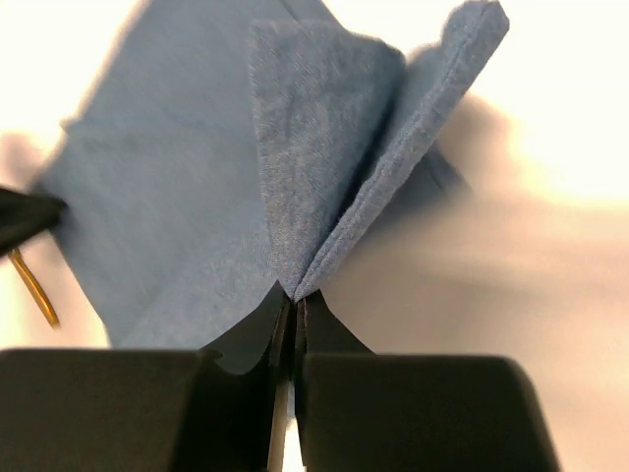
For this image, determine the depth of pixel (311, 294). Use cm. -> 11.9 centimetres.
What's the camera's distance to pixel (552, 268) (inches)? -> 8.2 inches.
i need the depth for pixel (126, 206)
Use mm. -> 360 millimetres.
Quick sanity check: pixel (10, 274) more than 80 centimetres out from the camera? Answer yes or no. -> No.
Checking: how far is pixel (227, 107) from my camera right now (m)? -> 0.282 metres.
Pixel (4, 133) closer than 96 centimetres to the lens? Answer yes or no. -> Yes.
